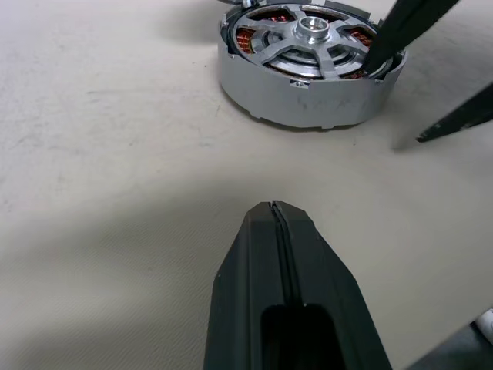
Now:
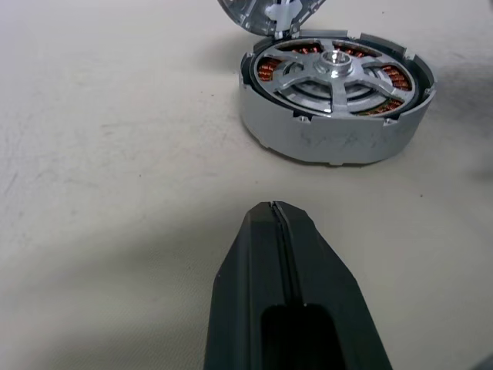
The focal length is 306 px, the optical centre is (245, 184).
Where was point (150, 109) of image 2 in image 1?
[139, 77]
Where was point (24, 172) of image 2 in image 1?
[3, 137]
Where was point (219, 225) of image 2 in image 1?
[213, 196]
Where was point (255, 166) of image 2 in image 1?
[249, 139]
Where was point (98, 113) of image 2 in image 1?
[84, 79]
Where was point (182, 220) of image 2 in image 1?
[175, 190]
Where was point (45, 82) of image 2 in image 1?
[22, 42]
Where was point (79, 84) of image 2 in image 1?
[61, 47]
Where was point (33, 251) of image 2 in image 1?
[18, 219]
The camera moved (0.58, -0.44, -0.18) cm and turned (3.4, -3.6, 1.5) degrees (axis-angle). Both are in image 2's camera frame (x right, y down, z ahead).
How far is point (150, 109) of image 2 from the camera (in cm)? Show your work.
In image 1: (139, 77)
Lens distortion: small
With the camera's turn undone = (139, 77) rotated by (-3.4, 3.6, -1.5) degrees = (159, 101)
Parallax in x = 159 - 150 = 9 px, too small to triangulate
Estimated depth ~ 18.1 cm
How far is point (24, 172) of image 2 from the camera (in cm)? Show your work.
In image 1: (3, 137)
Lens distortion: small
With the camera's turn undone = (3, 137) rotated by (-3.4, 3.6, -1.5) degrees = (33, 163)
Parallax in x = 33 - 24 = 9 px, too small to triangulate
Estimated depth ~ 14.7 cm
